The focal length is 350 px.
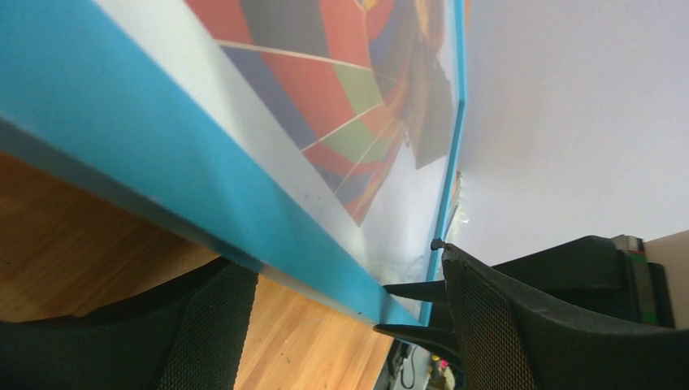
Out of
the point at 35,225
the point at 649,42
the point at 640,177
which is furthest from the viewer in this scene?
the point at 640,177

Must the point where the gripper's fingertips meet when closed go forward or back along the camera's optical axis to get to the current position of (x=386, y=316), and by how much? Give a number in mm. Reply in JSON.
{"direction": "forward", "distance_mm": 61}

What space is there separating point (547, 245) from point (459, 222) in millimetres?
186

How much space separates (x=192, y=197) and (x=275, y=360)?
166mm

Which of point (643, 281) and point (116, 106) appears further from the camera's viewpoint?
point (643, 281)

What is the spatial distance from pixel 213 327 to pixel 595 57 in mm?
599

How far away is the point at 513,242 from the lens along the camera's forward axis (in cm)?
78.1

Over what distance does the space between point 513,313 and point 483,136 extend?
0.624 m

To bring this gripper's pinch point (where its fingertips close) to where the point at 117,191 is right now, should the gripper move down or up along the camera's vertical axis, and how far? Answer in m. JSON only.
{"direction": "up", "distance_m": 0.020}

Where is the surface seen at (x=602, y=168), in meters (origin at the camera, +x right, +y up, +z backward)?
(0.425, 0.051, -0.586)

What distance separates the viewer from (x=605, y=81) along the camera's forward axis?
1.656 feet

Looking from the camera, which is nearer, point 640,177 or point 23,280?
point 23,280

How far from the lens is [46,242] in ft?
0.298

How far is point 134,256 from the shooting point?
11.4 cm

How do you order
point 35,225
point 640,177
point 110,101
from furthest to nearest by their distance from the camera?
point 640,177
point 35,225
point 110,101

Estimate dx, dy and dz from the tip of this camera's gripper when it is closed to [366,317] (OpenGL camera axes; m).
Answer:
(0.009, -0.042, -0.028)

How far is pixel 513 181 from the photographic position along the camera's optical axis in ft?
2.236

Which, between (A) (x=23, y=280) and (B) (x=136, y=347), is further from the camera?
(A) (x=23, y=280)

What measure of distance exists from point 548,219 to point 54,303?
0.772 m

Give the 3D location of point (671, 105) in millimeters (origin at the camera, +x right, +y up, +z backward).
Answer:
(452, 132, -488)

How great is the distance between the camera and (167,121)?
0.238 feet

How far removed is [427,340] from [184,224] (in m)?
0.149

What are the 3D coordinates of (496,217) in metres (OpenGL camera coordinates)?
(0.314, -0.040, -0.756)

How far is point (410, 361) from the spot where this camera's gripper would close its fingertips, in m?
0.481

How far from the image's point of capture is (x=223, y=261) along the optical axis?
11.2 centimetres

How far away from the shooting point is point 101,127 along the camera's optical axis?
0.061m

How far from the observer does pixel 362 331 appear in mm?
352
